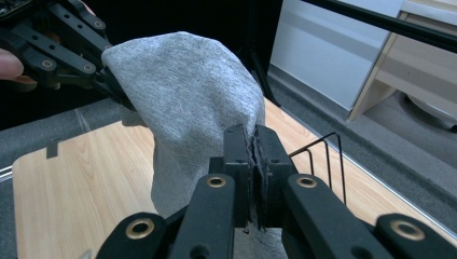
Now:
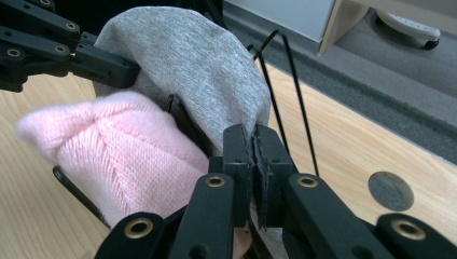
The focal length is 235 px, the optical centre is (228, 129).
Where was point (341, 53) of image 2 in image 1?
[369, 123]
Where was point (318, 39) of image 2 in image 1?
[349, 107]
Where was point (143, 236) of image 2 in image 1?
on the gripper
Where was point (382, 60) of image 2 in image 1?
[407, 135]
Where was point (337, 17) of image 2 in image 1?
[368, 92]
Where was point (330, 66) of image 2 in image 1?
[358, 133]
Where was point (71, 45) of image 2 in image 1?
moved
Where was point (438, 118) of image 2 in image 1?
out of view
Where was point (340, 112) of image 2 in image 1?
[363, 178]
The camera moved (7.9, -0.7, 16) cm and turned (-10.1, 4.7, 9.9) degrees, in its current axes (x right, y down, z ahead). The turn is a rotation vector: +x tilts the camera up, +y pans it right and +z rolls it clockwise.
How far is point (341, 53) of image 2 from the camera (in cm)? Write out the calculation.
Same point in image 1: (369, 123)
Lens distortion: small
Corrected for the turn = (369, 123) rotated by (10.1, -4.7, -9.9) degrees = (341, 60)
Shift in y = 60 − 53 = 7 px, too small to triangulate
Depth by eye ≈ 137.1 cm
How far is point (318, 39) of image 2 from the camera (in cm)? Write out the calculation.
Same point in image 1: (349, 107)
Lens distortion: small
Corrected for the turn = (349, 107) rotated by (10.1, -4.7, -9.9) degrees = (321, 47)
Shift in y = 47 − 39 = 8 px, too small to triangulate
Depth by eye ≈ 131.4 cm
